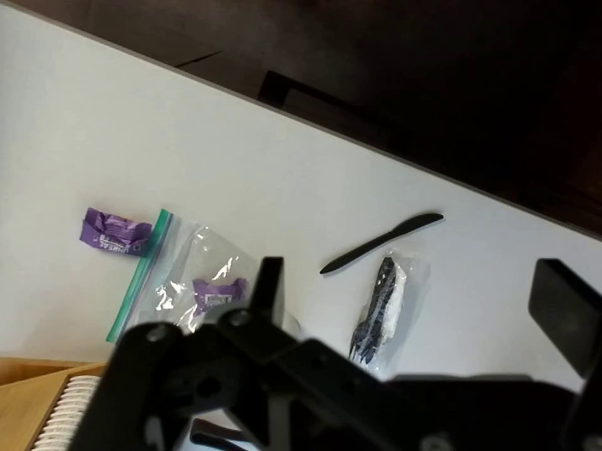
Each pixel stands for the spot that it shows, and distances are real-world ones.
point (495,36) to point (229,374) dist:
57.9 in
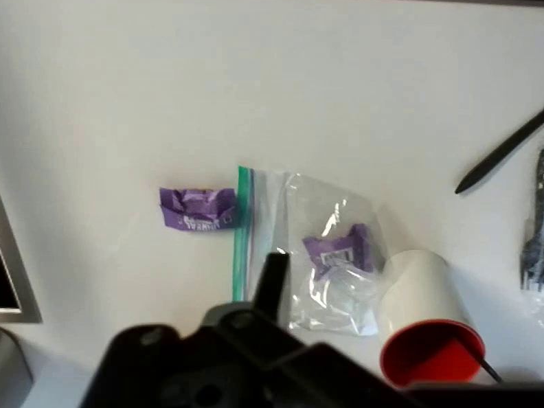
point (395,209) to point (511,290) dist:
6.4 in
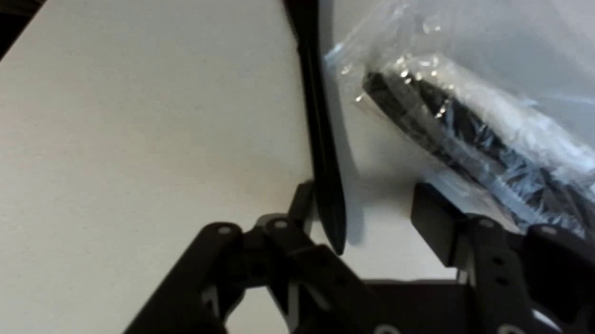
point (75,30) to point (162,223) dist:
3.7 in
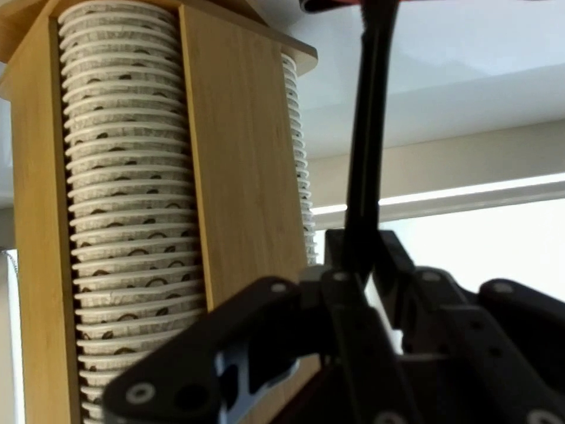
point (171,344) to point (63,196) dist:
8.8 in
